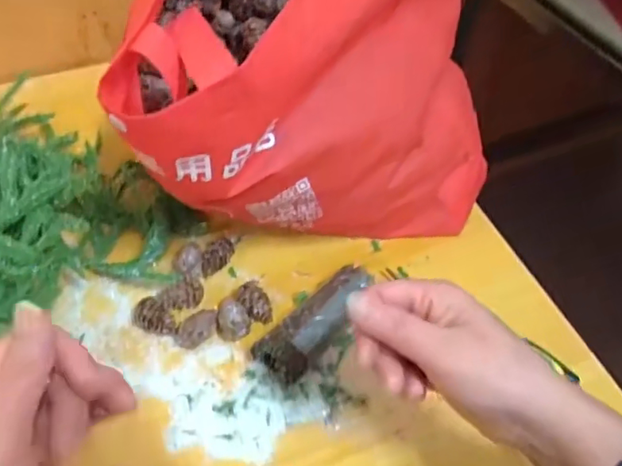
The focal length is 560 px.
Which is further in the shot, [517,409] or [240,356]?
[240,356]

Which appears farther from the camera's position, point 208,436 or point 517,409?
point 208,436

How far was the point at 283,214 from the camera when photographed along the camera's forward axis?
429 mm

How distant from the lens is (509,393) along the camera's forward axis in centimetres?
26.5

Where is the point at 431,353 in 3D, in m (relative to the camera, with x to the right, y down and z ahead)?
(0.057, 0.057, 0.266)

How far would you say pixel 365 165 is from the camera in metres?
0.431

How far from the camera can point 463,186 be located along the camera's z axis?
1.614 feet

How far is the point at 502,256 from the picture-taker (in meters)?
0.486

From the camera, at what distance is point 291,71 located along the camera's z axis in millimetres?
340

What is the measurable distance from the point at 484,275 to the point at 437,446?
0.160 meters

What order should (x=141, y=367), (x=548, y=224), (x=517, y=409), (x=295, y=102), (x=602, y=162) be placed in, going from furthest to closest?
(x=548, y=224) → (x=602, y=162) → (x=141, y=367) → (x=295, y=102) → (x=517, y=409)

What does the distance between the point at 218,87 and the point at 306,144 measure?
0.108 meters

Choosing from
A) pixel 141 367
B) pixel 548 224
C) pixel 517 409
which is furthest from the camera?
pixel 548 224

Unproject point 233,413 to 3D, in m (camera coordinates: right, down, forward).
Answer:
(-0.054, 0.125, 0.382)

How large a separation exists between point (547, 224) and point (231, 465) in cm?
59.0

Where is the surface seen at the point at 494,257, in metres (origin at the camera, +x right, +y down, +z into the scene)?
(0.159, 0.021, 0.487)

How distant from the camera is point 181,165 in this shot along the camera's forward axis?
333 millimetres

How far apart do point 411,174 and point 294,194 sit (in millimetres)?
108

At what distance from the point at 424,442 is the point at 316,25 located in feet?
0.932

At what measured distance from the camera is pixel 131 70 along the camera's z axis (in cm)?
30.2

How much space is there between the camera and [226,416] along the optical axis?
0.381 m

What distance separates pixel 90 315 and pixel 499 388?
1.019ft

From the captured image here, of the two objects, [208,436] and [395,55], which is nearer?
[208,436]
